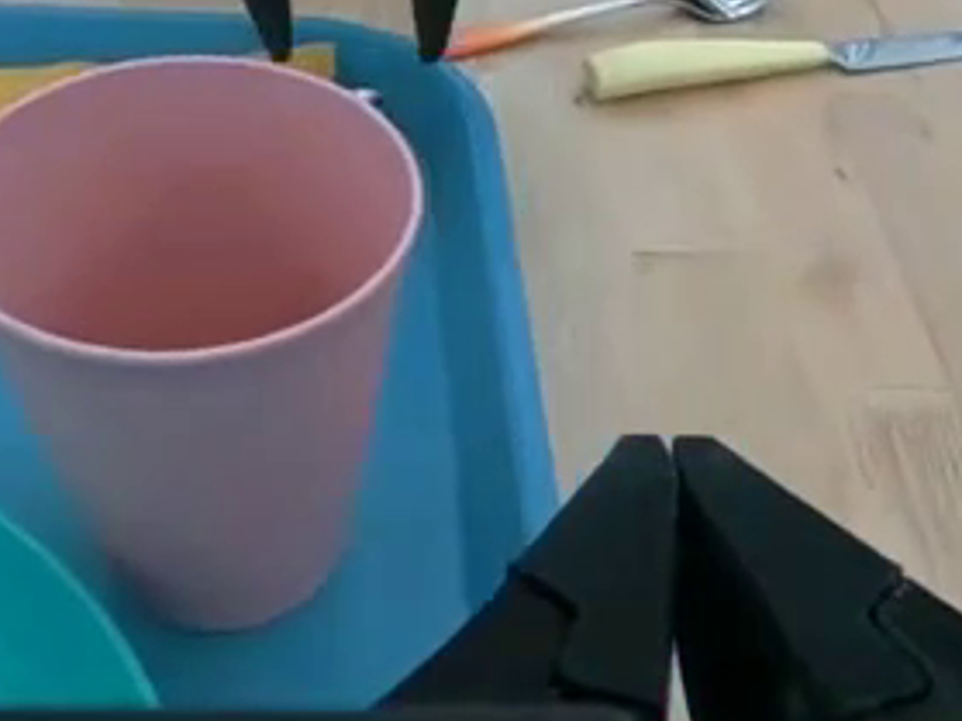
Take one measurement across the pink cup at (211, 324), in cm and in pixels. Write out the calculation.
True size: about 7.8 cm
Edge pixels: (33, 422), (420, 210)
Size in pixels = sqrt((420 - 33)^2 + (422 - 210)^2) = 441 px
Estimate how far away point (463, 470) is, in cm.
29.1
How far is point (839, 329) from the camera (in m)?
0.360
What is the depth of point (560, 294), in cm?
35.4
